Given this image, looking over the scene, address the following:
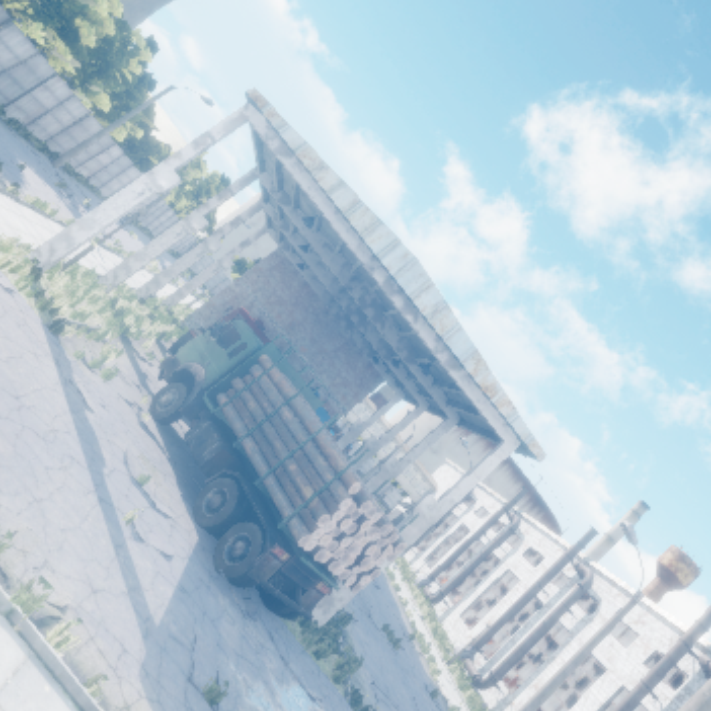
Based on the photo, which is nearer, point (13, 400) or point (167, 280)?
point (13, 400)

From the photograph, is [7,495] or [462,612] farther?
[462,612]

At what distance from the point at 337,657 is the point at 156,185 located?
1408 centimetres

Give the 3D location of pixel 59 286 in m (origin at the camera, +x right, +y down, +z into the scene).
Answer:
(-8.39, -2.11, 18.97)

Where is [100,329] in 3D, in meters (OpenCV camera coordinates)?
(-7.30, -0.91, 19.24)

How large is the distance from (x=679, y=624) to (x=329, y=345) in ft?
80.2

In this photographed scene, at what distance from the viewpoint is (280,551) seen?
50.0 ft

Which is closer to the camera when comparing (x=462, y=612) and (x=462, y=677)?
(x=462, y=677)

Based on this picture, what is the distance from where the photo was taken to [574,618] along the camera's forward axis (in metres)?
42.7

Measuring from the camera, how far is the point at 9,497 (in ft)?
31.9

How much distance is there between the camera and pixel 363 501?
595 inches

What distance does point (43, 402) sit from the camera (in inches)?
518

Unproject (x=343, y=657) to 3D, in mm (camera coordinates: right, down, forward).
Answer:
(-245, 7905, 18731)

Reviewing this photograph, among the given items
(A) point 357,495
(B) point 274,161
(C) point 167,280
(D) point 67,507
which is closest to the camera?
(D) point 67,507

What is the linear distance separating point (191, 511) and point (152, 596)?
17.0 ft

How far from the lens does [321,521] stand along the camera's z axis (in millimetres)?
14797

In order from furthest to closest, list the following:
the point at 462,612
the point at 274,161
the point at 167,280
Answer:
the point at 462,612
the point at 167,280
the point at 274,161

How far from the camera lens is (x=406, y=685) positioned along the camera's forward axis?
25624 millimetres

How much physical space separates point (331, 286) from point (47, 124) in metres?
21.4

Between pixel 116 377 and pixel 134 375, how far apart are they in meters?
2.12

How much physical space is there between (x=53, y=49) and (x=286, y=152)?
30.8m

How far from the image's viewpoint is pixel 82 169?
47532 millimetres

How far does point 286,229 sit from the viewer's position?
32346 mm
